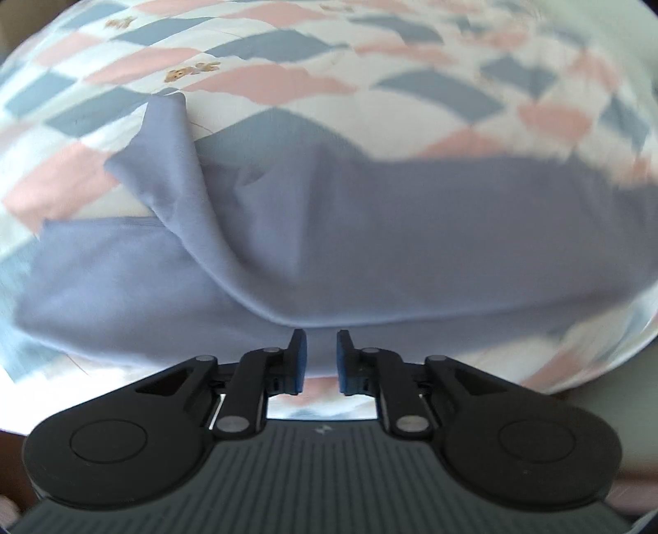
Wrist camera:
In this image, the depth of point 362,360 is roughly 10 centimeters.
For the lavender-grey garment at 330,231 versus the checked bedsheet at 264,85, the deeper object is the checked bedsheet.
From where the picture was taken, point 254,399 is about 7 centimeters away.
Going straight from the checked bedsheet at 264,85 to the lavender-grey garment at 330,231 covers 22 centimeters.
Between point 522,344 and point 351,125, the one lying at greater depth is point 351,125.
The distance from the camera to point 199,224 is 21 centimeters.
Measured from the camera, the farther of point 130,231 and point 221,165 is point 221,165.
